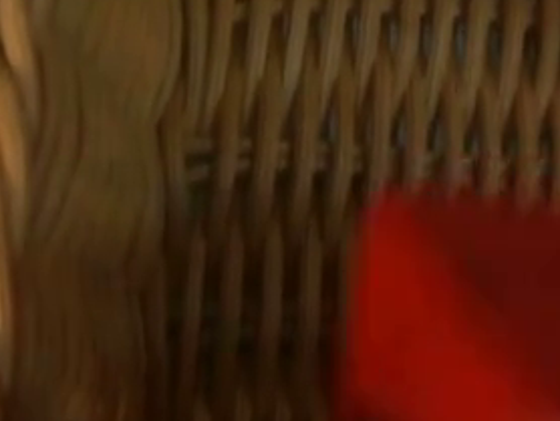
Is point (500, 150) nearer to the point the photo was taken from than point (121, 224)?
no
Is point (17, 81) nearer to the point the photo was taken from than point (266, 399)?
yes
Estimate the camera's range to point (301, 309).
172 millimeters
Point (266, 399) from point (172, 234), distance?
26 millimeters
Along the viewing direction, how far away is point (172, 234)?
169 millimeters
